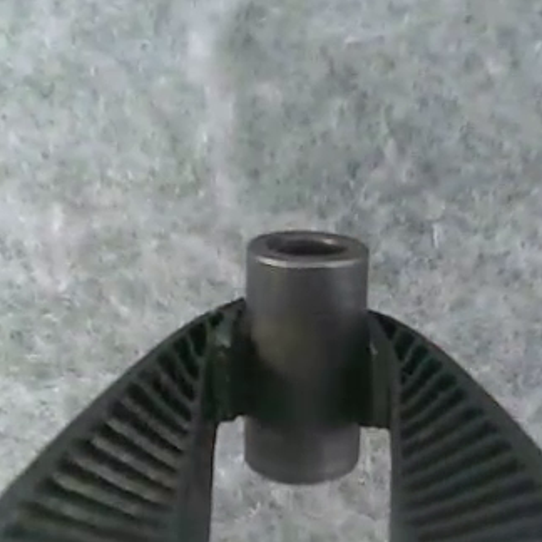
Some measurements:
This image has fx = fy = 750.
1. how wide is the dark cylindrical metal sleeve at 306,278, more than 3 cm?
no
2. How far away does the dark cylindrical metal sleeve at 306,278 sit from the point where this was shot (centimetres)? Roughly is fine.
12
